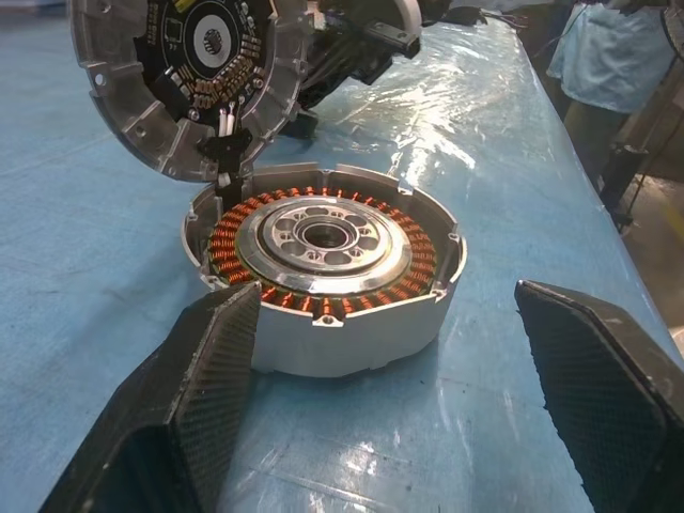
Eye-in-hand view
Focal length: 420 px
Which has the lower depth value, the surface at (627, 106) or the surface at (590, 284)? Return JSON.
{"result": "surface at (590, 284)"}
Which has the lower depth value, the surface at (96, 218) or the surface at (48, 384)? Return JSON.
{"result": "surface at (48, 384)"}
Which has the lower depth value, the surface at (316, 419) or the surface at (519, 77)? Return JSON.
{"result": "surface at (316, 419)"}
Depth to the surface at (368, 360), please. Report lengths in centimeters. Return JSON.
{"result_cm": 12.4}
Based on this photo, what's the distance between the surface at (590, 284) and the surface at (368, 360)? Report lengths in centimeters. Return JSON.
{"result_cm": 13.2}
